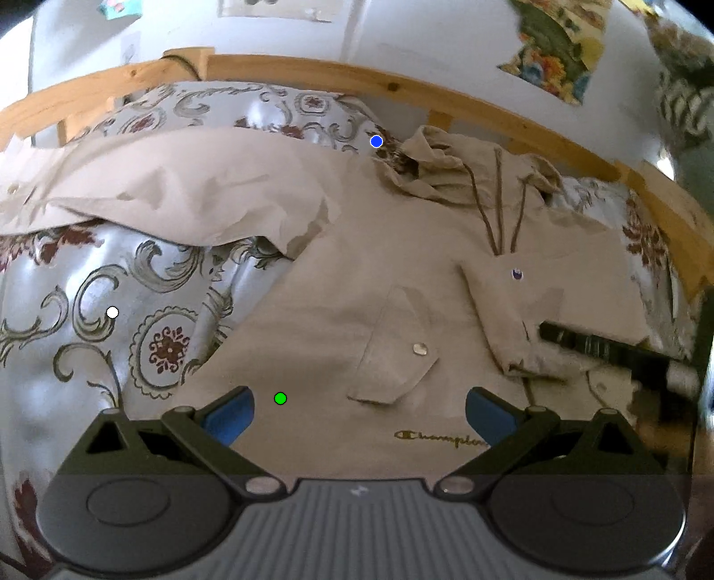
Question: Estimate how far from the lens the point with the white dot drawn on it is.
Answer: approximately 20.9cm

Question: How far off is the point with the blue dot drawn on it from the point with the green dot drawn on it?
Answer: approximately 50.4cm

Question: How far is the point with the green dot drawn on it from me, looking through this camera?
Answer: approximately 23.5cm

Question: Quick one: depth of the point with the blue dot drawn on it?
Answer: approximately 55.8cm

